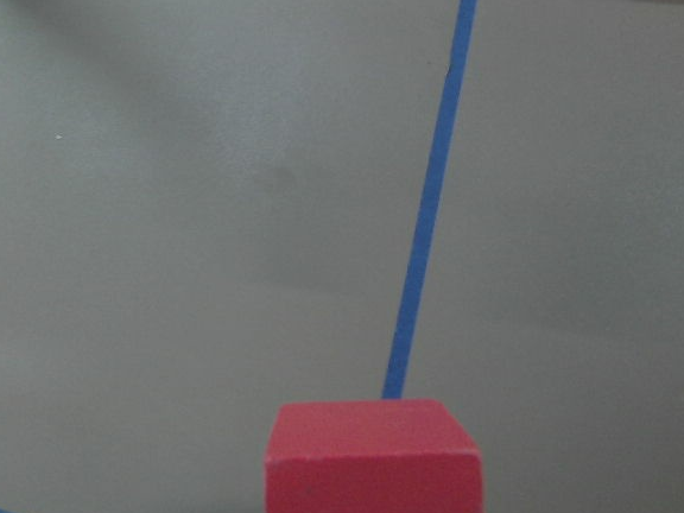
- How far does pixel [21, 56] sit from pixel [507, 382] (centimetres)?
= 38.3
- Compute the depth of pixel [309, 299] in camera coordinates. (Unit: centimetres)
= 30.6
- Tell me the distance between the camera and pixel [21, 56]. (Unit: centimetres)
= 38.0
- Tell me the distance between the camera and pixel [580, 116]. (Unit: centimetres)
= 31.1
- Measure the straight-line distance from pixel [355, 252] to pixel [580, 116]. (Unit: centimetres)
= 14.7
